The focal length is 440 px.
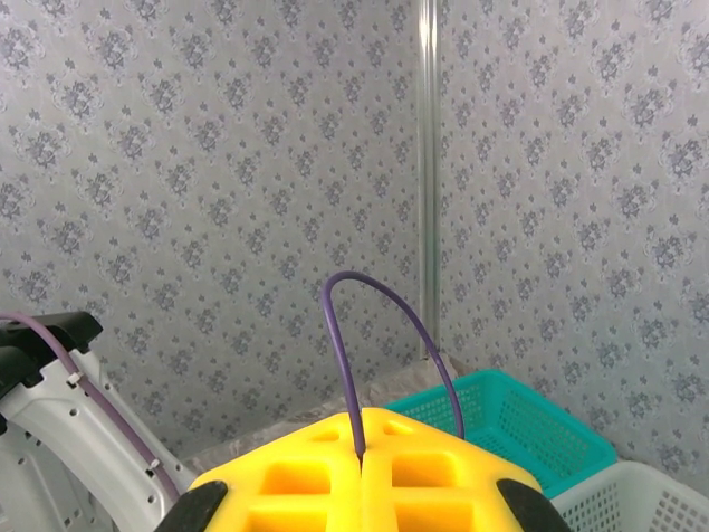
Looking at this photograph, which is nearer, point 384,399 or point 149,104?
point 149,104

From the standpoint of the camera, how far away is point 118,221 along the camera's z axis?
0.685 metres

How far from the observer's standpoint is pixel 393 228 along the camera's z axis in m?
0.978

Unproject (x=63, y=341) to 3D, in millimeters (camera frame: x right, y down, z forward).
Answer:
(-243, 63, 360)

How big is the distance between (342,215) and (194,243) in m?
0.297

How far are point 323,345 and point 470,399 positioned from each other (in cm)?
33.4

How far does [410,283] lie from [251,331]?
0.395 metres

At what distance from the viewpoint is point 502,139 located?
0.808 meters

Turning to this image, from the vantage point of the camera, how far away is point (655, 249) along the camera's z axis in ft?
2.048

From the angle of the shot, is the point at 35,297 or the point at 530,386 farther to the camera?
the point at 530,386

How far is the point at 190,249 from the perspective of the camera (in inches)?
29.71

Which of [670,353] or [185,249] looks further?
[185,249]

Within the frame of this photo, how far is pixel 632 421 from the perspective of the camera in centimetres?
71.1

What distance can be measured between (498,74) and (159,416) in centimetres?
87.9

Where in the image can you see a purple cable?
(365, 274)

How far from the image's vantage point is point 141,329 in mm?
742

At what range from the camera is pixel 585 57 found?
649 mm

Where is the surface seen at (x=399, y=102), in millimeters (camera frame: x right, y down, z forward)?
(93, -340, 904)
